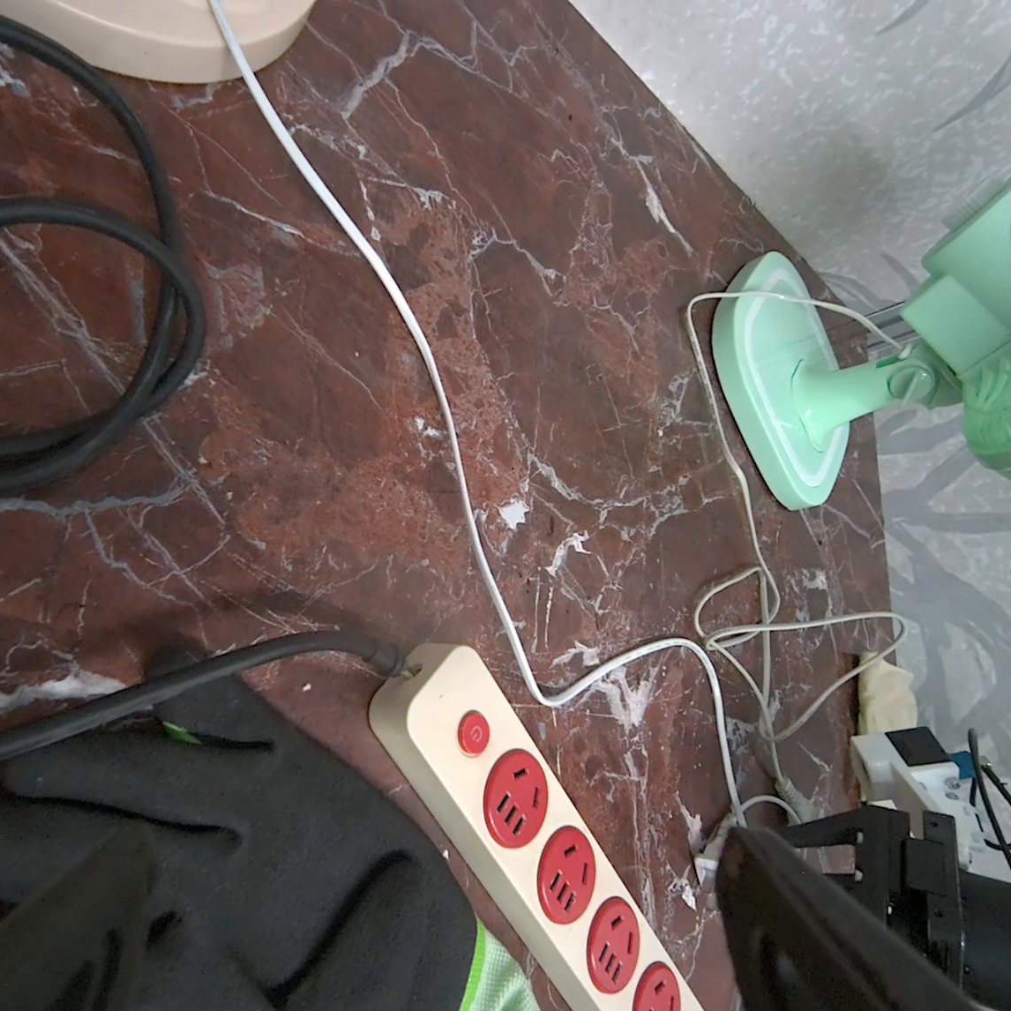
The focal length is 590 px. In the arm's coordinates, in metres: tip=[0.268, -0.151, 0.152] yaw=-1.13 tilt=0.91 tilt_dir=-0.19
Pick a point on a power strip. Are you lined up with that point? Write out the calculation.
Power strip: pixel (447, 725)
Going straight down, the gripper lands at: (198, 765)
Error right in the picture ≈ 0.092 m
Error up in the picture ≈ 0.008 m
Picture right, in the arm's axes = (cos(yaw), sin(yaw)) = (cos(-1.13), sin(-1.13)) = (0.427, -0.904)
Picture up, in the arm's axes = (-sin(yaw), cos(yaw)) = (0.904, 0.427)
Move = error right · picture right + error up · picture up = 0.092 · (0.427, -0.904) + 0.008 · (0.904, 0.427) = (0.047, -0.080) m
Target = tip + move = (0.268, -0.151) + (0.047, -0.080) = (0.315, -0.231) m
Distance to move = √(0.047² + (-0.080)²) = 0.093 m
Lined up (within 0.02 m)? 0.093 ≥ 0.02, so no
